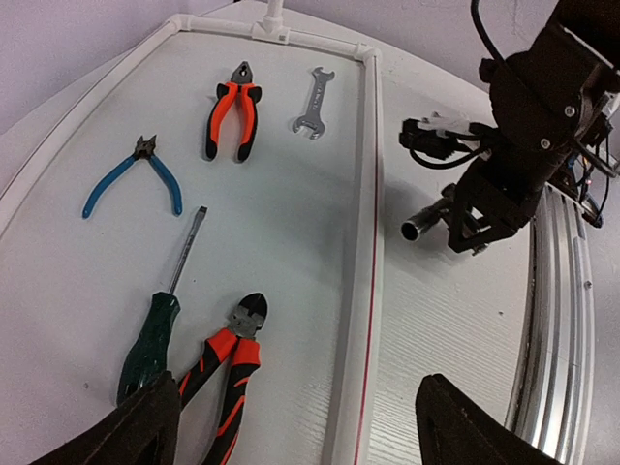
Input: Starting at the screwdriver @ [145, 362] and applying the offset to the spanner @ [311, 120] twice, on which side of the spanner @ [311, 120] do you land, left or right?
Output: Right.
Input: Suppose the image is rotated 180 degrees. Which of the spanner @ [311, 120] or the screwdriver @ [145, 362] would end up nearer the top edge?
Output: The screwdriver.
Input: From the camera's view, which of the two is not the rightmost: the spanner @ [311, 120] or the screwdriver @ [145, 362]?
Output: The screwdriver.
